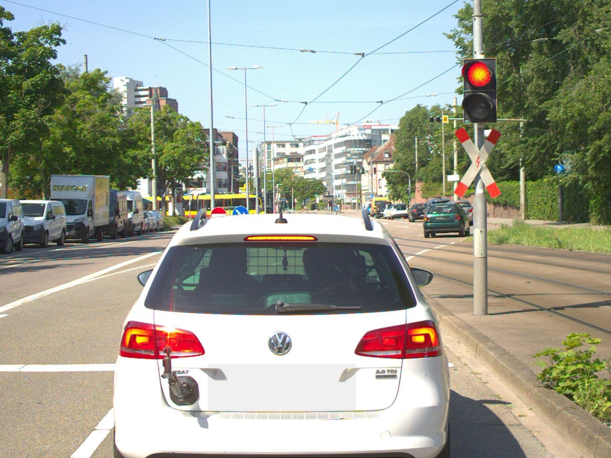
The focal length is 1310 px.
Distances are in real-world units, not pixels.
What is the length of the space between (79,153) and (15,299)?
46640 mm

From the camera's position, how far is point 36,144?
189 feet

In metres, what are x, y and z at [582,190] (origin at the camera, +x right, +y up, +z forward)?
(14.49, 1.99, 68.45)

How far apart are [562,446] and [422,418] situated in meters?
2.38

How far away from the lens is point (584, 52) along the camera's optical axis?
5809 cm

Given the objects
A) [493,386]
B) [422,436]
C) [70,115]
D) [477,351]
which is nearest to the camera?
[422,436]

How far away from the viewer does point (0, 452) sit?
8007mm

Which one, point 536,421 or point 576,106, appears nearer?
point 536,421

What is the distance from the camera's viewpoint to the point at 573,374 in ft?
31.1

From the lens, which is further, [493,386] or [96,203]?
[96,203]

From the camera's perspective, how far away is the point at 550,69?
197ft

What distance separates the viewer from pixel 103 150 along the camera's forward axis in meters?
76.5

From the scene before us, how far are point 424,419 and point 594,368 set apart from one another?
3.69 meters

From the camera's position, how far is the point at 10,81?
56.7m

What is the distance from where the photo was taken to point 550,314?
1580 cm

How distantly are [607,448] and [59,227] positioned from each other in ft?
151

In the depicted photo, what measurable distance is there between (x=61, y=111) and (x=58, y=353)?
151ft

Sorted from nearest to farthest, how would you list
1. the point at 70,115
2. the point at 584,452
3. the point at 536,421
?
the point at 584,452, the point at 536,421, the point at 70,115

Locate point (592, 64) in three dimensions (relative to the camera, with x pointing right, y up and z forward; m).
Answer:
(12.45, 7.10, 56.66)

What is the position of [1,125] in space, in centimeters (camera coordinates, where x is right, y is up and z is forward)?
(-1111, 375, 4787)

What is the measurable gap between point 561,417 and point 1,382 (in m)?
4.94

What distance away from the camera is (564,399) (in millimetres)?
9285
